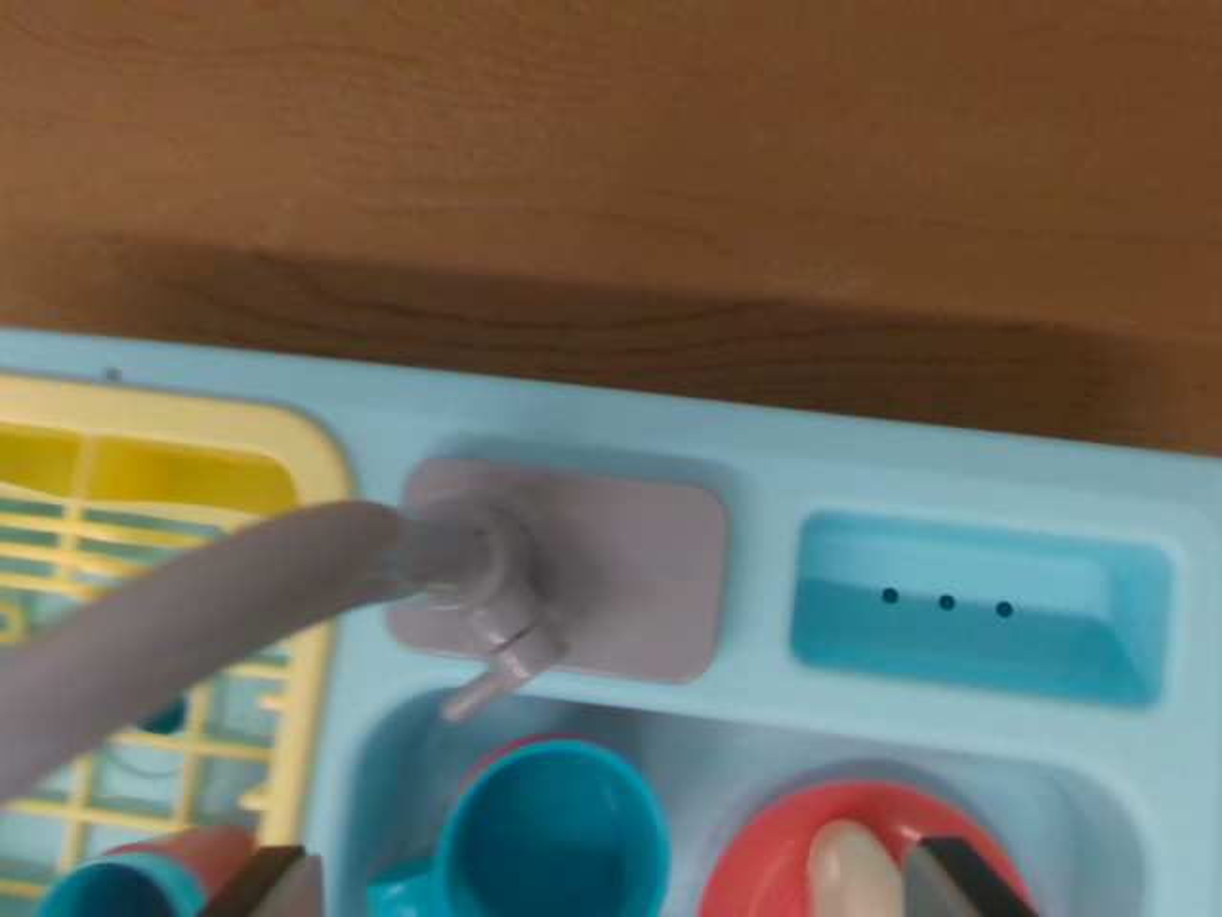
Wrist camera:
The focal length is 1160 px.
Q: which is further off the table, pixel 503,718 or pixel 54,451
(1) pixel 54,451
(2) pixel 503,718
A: (1)
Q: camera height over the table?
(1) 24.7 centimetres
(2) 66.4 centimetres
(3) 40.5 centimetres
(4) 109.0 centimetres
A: (3)
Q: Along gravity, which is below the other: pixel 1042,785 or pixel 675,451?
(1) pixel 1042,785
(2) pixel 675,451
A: (1)
